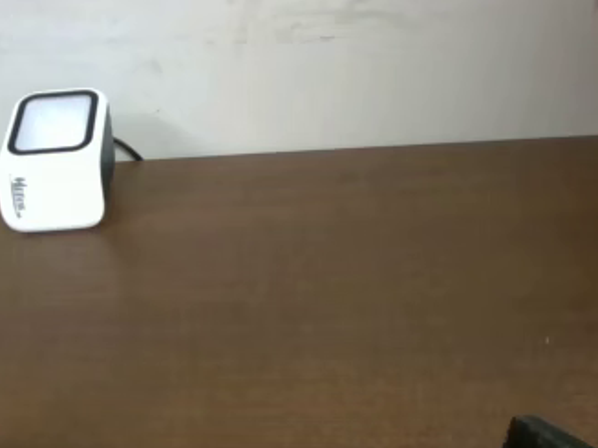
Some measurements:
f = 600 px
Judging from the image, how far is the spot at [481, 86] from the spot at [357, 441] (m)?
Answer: I get 0.430 meters.
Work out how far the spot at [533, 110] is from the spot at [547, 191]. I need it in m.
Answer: The distance is about 0.132 meters.
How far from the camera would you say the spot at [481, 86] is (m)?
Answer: Estimated at 0.624 meters.
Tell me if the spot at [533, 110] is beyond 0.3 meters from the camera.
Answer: Yes
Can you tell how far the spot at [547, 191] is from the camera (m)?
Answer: It's roughly 0.548 meters from the lens.
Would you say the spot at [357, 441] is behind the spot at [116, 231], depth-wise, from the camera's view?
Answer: No
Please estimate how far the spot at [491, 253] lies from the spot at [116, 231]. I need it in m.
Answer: Somewhere around 0.296 meters.
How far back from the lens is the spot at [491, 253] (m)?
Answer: It's 0.461 meters away.
